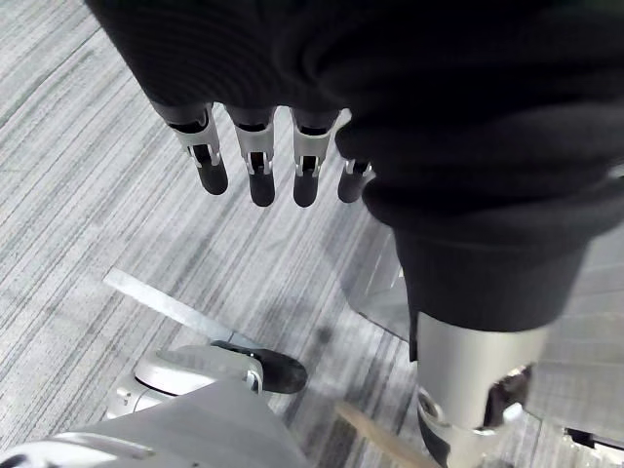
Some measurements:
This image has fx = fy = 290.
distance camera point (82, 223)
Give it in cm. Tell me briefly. Along the camera's viewing axis, point (82, 223) is 54.4 cm out.
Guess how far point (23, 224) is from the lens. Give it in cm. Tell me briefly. The camera is separated from point (23, 224) by 52.4 cm.
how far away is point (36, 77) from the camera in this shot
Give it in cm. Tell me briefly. From where the picture was taken, point (36, 77) is about 60.1 cm away.
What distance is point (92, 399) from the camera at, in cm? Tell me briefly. Looking through the camera, point (92, 399) is about 46.7 cm away.
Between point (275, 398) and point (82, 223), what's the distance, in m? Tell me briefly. Straight-line distance, point (275, 398) to point (82, 223): 0.477 m.
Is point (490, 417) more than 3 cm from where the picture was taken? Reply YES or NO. YES
